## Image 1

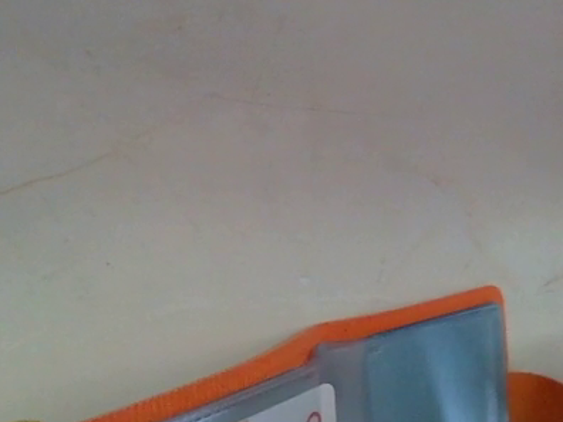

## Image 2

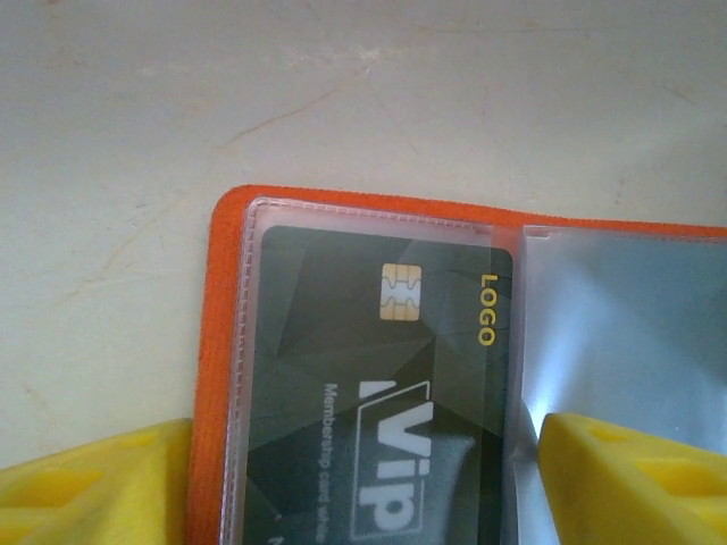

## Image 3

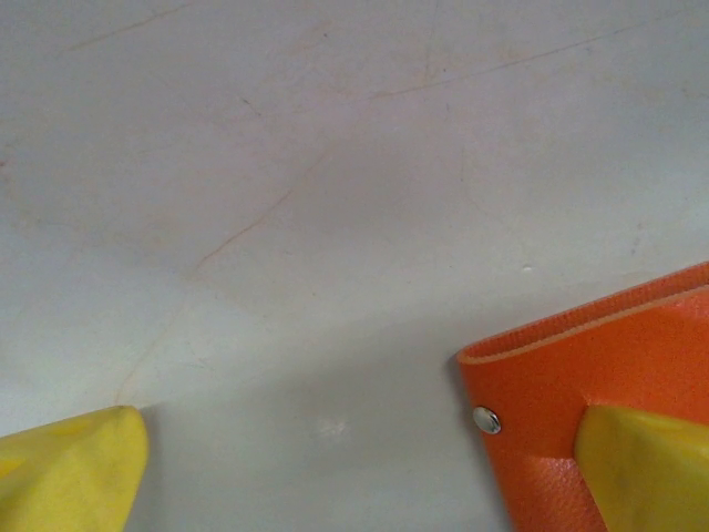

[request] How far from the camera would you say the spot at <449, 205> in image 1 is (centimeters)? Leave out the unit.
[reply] 16.4
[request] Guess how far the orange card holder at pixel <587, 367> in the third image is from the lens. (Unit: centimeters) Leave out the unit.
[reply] 8.6
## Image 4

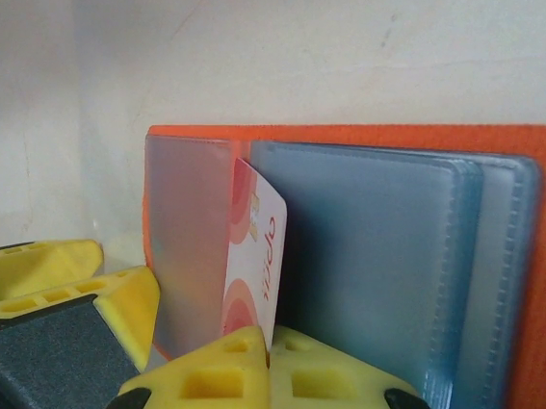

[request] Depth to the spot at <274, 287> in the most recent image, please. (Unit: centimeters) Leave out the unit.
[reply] 7.9
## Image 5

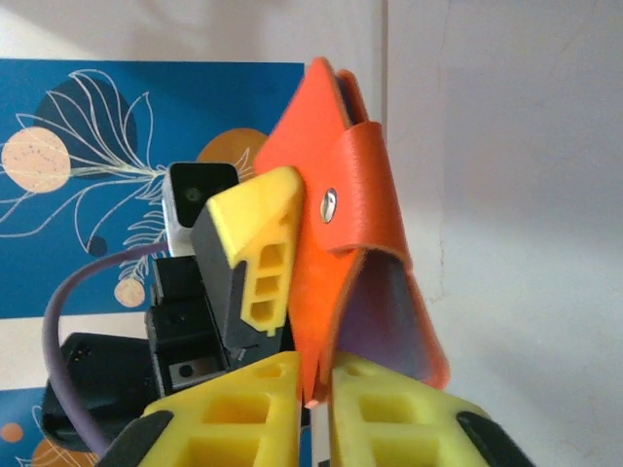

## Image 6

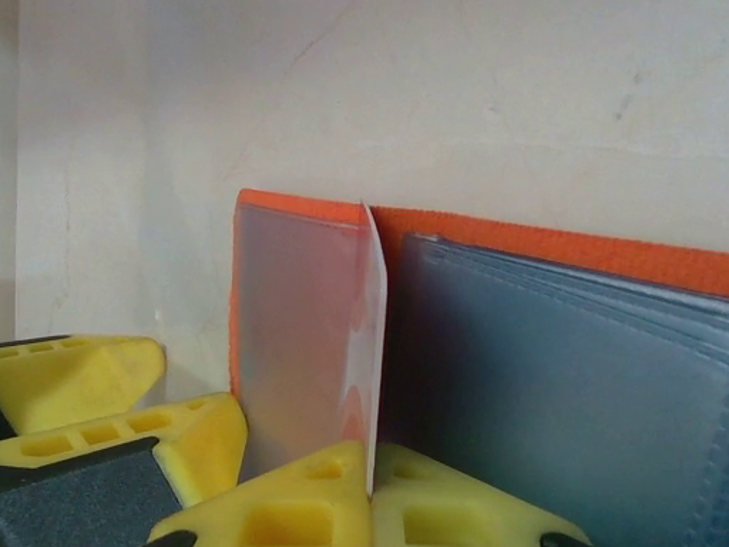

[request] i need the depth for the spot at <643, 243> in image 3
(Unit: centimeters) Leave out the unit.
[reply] 9.4
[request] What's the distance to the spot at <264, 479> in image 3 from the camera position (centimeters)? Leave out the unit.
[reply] 10.2
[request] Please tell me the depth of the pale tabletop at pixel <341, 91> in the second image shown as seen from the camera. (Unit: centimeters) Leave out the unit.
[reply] 10.1
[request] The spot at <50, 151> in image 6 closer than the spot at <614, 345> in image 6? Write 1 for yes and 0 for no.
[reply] 0
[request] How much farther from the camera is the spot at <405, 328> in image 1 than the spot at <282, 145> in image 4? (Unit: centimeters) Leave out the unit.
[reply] 4.8
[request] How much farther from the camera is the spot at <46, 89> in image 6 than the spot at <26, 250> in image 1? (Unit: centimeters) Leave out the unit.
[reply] 29.6
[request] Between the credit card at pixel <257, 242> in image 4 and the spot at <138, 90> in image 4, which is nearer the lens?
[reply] credit card at pixel <257, 242> in image 4
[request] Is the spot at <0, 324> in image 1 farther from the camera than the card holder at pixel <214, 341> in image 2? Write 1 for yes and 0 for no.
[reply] 1
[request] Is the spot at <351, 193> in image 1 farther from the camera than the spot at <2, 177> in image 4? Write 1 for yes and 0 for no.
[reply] 0
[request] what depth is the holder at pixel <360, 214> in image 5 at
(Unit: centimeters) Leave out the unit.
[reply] 9.1
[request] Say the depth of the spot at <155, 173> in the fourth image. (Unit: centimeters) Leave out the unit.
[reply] 16.2
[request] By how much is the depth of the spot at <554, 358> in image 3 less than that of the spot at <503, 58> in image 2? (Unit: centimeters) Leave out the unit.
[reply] 2.3
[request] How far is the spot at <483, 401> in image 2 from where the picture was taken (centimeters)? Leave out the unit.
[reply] 9.3
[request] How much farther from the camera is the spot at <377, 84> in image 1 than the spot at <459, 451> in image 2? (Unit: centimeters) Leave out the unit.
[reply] 6.0
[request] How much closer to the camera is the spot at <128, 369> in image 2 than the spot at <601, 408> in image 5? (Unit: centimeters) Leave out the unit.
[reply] 14.4
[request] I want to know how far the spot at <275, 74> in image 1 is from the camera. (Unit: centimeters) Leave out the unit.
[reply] 13.6
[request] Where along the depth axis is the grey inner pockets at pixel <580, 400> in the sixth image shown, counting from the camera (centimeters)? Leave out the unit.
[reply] 8.0
